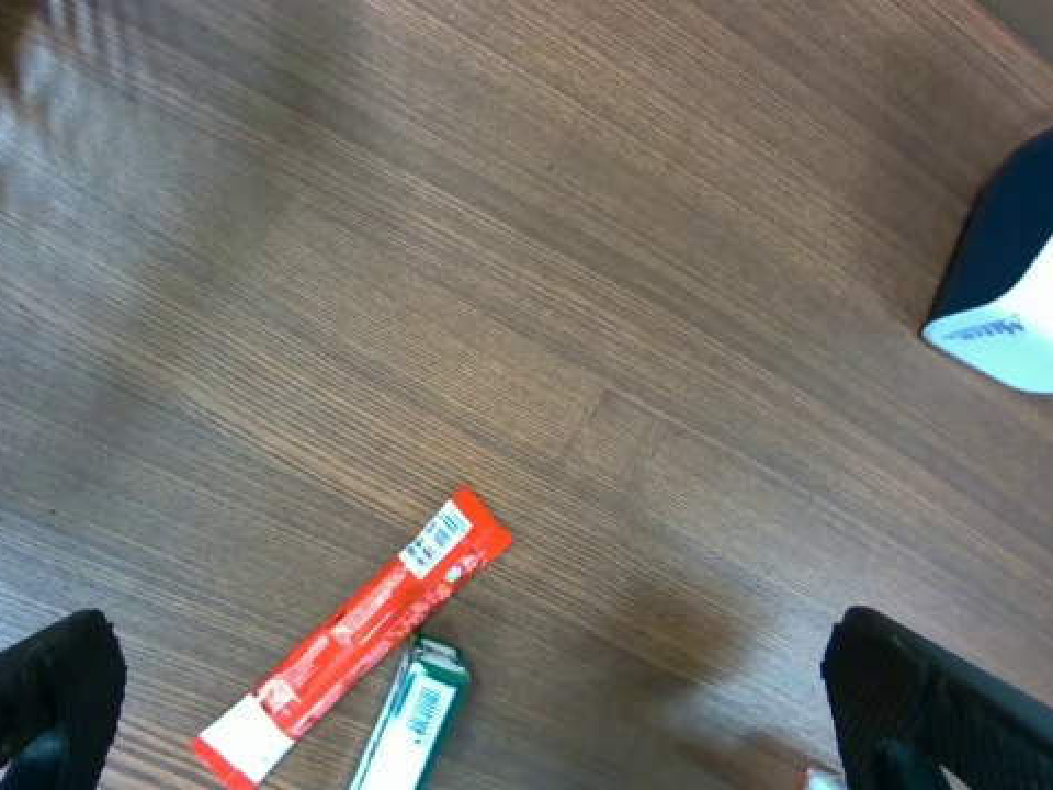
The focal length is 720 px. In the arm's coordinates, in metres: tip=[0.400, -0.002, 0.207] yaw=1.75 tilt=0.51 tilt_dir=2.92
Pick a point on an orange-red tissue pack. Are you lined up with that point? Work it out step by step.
Orange-red tissue pack: pixel (244, 742)
Going straight down, the gripper lands at: (366, 480)
Gap right in the image ≈ -0.050 m
Gap up in the image ≈ -0.109 m
Image right, in the arm's axes = (cos(yaw), sin(yaw)) = (cos(1.75), sin(1.75)) = (-0.178, 0.984)
Image up, in the arm's axes = (-sin(yaw), cos(yaw)) = (-0.984, -0.178)
Move = gap right × image right + gap up × image up = -0.050 × (-0.178, 0.984) + (-0.109) × (-0.984, -0.178) = (0.116, -0.030) m
New position = tip + move = (0.400, -0.002) + (0.116, -0.030) = (0.516, -0.032) m
Distance to move = √(0.116² + (-0.030)²) = 0.120 m
Lined up (within 0.02 m)? 0.120 ≥ 0.02, so no
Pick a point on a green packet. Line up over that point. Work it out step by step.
Green packet: pixel (428, 683)
Going straight down, the gripper lands at: (366, 480)
Gap right in the image ≈ 0.023 m
Gap up in the image ≈ -0.077 m
Image right, in the arm's axes = (cos(yaw), sin(yaw)) = (cos(1.75), sin(1.75)) = (-0.178, 0.984)
Image up, in the arm's axes = (-sin(yaw), cos(yaw)) = (-0.984, -0.178)
Move = gap right × image right + gap up × image up = 0.023 × (-0.178, 0.984) + (-0.077) × (-0.984, -0.178) = (0.072, 0.036) m
New position = tip + move = (0.400, -0.002) + (0.072, 0.036) = (0.472, 0.034) m
Distance to move = √(0.072² + 0.036²) = 0.080 m
Lined up before the move (within 0.02 m)? 0.080 ≥ 0.02, so no
